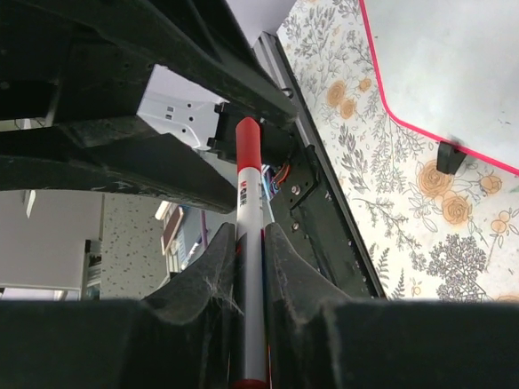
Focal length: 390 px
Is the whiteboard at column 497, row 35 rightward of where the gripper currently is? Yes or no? yes
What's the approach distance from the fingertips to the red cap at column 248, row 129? 2.4 inches
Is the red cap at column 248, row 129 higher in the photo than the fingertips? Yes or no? yes
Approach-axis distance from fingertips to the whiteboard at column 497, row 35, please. 6.3 inches
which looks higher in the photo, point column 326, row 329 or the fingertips the fingertips
